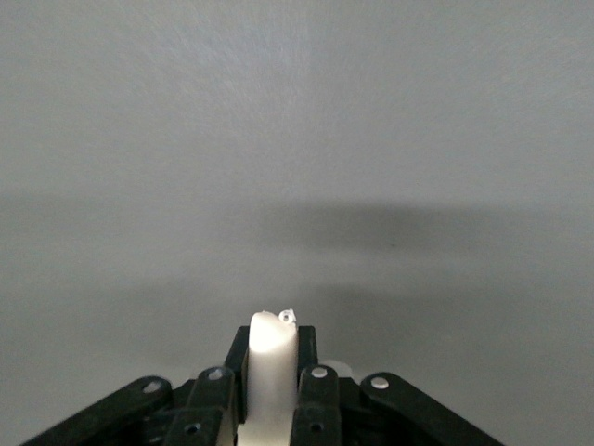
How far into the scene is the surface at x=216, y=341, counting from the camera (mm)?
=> 268 mm
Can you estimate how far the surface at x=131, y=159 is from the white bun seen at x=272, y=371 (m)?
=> 0.173 m
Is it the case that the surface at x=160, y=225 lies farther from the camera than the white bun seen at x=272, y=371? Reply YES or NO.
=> YES
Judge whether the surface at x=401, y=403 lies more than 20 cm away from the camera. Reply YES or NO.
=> NO
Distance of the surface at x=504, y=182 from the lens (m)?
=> 0.240 m
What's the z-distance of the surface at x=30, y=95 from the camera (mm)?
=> 225 mm
